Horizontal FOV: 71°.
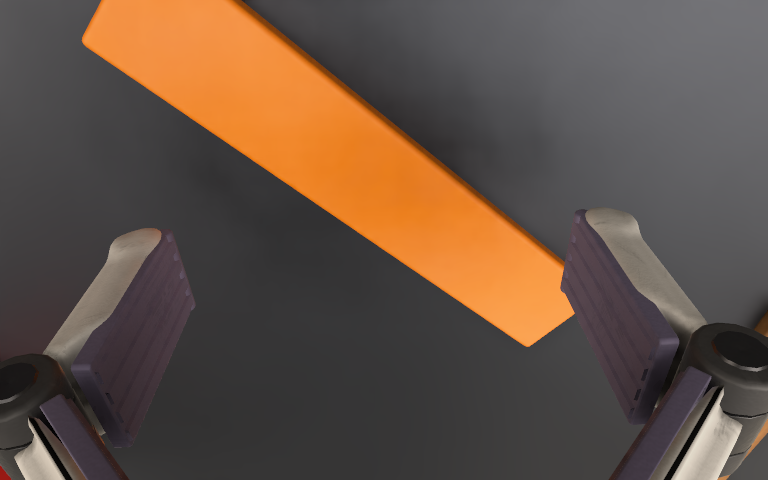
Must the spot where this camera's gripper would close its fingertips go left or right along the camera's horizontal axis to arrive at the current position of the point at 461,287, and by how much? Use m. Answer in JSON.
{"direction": "right", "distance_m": 0.030}

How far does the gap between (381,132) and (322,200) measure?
0.096 ft

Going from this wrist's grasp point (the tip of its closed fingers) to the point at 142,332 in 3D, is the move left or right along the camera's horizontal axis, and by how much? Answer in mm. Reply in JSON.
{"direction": "left", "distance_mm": 48}

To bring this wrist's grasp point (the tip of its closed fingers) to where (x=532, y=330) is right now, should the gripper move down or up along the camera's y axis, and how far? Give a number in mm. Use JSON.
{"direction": "down", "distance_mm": 30}

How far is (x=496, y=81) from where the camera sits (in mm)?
157

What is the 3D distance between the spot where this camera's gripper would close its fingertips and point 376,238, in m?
0.042

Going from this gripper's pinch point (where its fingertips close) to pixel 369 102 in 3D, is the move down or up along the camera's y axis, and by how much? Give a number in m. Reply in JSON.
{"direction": "up", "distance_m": 0.045}

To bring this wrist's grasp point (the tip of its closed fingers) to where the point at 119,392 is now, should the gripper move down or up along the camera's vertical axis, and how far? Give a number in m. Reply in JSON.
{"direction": "down", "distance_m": 0.025}

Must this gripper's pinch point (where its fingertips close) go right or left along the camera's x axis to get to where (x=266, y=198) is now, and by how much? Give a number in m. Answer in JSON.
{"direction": "left", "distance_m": 0.037}

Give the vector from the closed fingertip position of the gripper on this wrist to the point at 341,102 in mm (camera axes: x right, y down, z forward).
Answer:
(-10, -43, 15)

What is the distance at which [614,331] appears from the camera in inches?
4.30

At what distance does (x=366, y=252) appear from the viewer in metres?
0.191

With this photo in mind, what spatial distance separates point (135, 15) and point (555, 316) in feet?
0.544

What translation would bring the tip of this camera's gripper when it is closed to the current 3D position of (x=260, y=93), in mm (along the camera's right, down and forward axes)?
(-32, -45, 13)

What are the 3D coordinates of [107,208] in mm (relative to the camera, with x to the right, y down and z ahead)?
(-92, -10, 178)

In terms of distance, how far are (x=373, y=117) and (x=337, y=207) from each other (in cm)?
3.2

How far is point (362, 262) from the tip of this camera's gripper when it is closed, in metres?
0.057

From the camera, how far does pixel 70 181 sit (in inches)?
6.77

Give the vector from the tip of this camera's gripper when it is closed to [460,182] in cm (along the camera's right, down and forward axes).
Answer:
(2.6, -2.2, 3.2)

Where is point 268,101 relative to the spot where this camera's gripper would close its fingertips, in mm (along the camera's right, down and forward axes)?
(-30, -43, 14)
